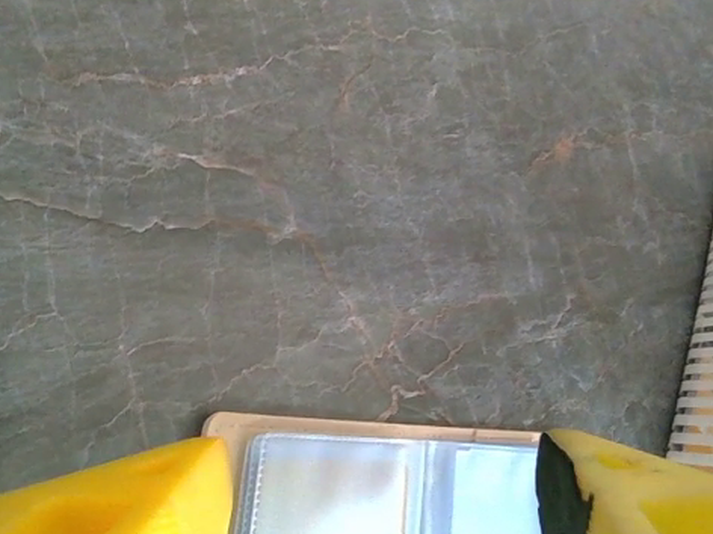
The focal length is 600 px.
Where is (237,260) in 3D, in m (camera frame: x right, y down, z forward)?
(-0.035, -0.002, 0.178)

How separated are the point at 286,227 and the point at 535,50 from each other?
170 millimetres

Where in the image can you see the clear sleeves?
(396, 516)

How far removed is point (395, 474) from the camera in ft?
0.623

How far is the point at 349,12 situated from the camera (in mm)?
219

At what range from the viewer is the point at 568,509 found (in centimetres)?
7.8

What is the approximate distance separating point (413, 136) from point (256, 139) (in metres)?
0.067

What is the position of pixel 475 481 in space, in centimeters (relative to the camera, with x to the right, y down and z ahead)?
(4.1, 7.5, 20.7)

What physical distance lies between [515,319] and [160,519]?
0.635 feet

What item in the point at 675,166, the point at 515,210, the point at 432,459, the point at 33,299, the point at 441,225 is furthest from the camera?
the point at 675,166

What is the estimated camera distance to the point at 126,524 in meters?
0.068

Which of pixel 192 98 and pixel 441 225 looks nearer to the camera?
pixel 192 98

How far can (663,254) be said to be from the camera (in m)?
0.317

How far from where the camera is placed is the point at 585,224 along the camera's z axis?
281 mm

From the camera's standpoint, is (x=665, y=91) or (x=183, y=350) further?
(x=665, y=91)

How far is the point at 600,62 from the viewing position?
12.37 inches

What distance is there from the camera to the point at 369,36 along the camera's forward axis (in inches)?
8.74

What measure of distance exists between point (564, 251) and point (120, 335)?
19.4 centimetres
